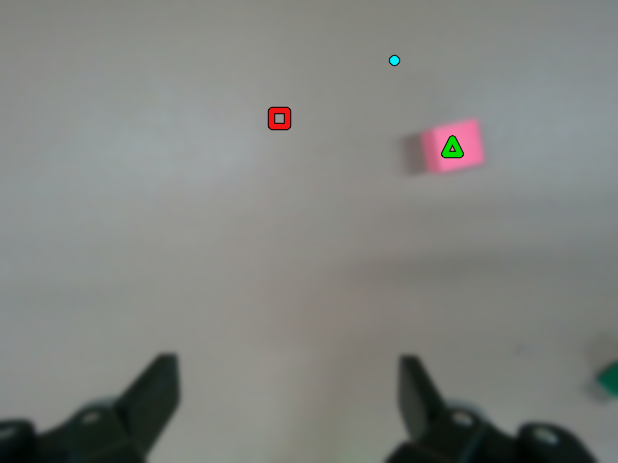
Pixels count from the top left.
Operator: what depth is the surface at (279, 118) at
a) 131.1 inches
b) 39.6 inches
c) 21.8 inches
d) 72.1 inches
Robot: c
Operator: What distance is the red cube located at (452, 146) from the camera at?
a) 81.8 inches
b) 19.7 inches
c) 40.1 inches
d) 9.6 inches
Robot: b
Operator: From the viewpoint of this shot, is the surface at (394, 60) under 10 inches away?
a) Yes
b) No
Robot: b
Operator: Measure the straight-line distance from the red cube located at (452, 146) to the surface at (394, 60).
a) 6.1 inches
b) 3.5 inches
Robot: a
